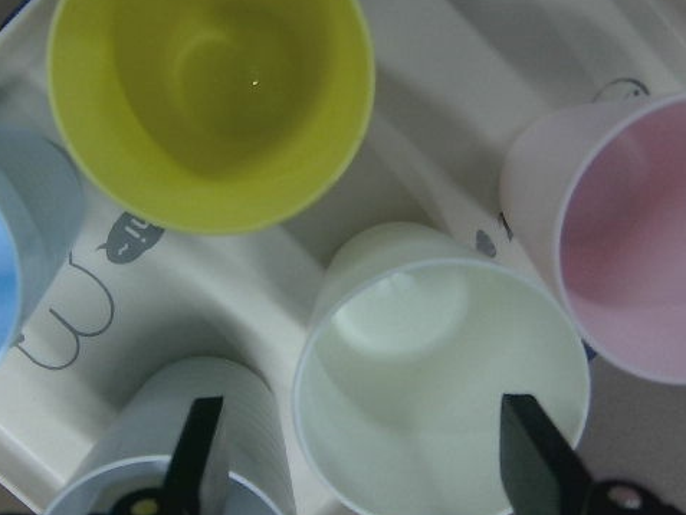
Query: To center the gripper on the IKEA cup at pixel (426, 330), go left or right?
A. right
B. left
Result: A. right
Query: Along the gripper's pointing direction, how far is the fingertip plane from the IKEA cup at pixel (426, 330)?
A. 0.148 meters
B. 0.247 meters
C. 0.089 meters
D. 0.054 meters
Result: C. 0.089 meters
